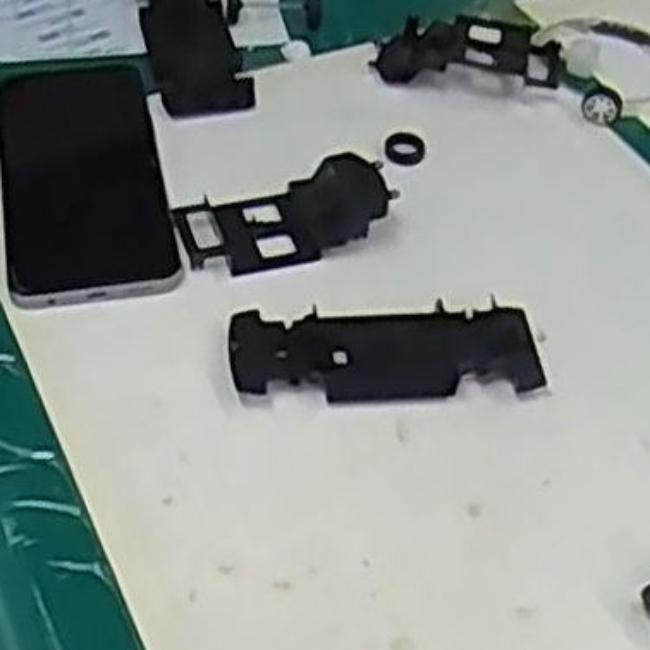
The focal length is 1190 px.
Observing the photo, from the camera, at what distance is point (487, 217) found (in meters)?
0.558

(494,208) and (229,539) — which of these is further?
(494,208)

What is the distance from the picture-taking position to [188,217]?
539 millimetres

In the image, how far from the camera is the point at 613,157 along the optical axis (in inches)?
23.48

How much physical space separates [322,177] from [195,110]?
88 mm

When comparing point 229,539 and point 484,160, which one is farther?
point 484,160

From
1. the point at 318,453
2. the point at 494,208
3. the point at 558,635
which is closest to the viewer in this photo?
the point at 558,635

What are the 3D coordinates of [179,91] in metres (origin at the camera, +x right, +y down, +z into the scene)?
(-0.075, -0.120, 0.606)

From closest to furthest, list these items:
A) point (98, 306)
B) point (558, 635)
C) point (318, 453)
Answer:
point (558, 635), point (318, 453), point (98, 306)

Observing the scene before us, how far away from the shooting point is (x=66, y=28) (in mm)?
642

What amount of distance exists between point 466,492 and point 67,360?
170 mm

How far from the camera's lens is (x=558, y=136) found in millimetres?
608

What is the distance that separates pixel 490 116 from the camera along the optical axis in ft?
2.027

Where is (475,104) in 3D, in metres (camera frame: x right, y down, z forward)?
(0.079, -0.116, 0.626)

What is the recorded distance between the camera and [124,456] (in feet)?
1.475

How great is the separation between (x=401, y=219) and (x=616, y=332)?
4.23 inches

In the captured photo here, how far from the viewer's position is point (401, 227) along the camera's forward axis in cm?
54.3

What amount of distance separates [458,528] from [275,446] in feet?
0.245

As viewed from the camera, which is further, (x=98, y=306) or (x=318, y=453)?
(x=98, y=306)

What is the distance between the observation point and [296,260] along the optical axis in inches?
20.84

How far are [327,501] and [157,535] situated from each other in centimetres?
6.4

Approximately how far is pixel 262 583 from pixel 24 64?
32.2cm

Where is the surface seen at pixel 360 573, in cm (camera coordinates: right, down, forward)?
(1.2, 8.7, 42.3)
